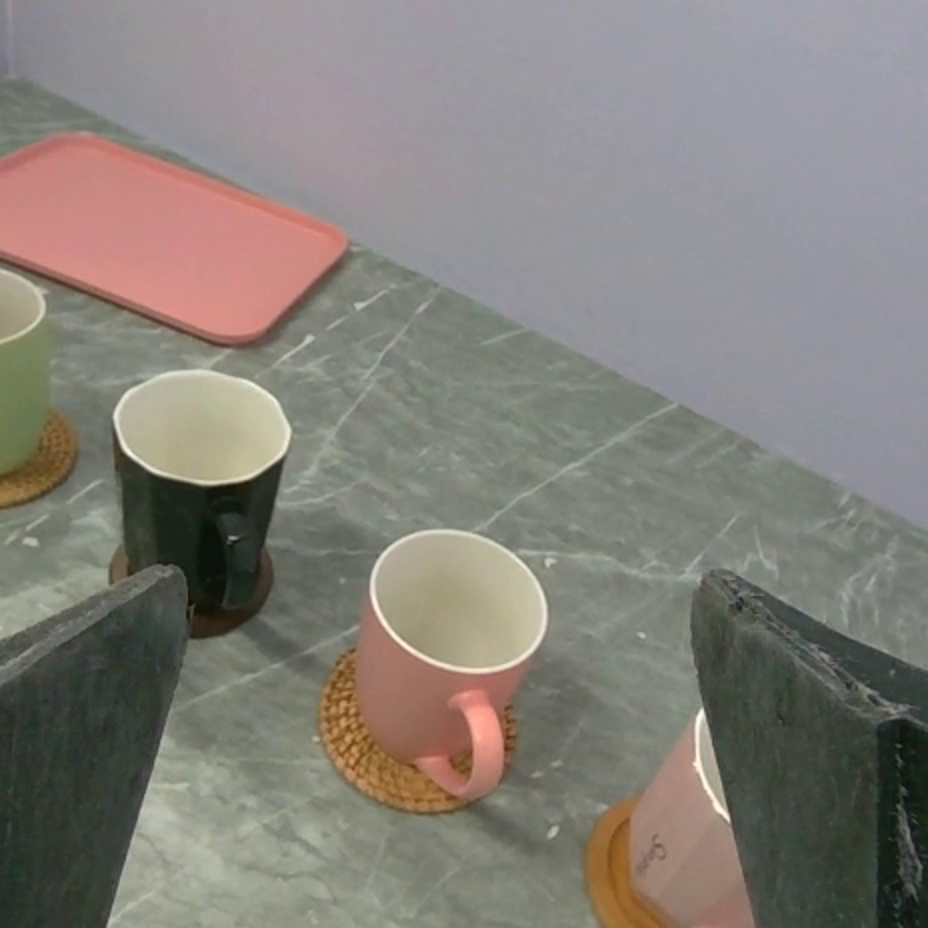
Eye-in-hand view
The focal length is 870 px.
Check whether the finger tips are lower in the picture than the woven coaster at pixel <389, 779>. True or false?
False
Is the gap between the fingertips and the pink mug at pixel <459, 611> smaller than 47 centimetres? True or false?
True
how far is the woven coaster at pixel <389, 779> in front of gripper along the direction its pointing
8.1 centimetres
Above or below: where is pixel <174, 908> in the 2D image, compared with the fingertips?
Below
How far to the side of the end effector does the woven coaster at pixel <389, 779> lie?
3.6 centimetres to the left
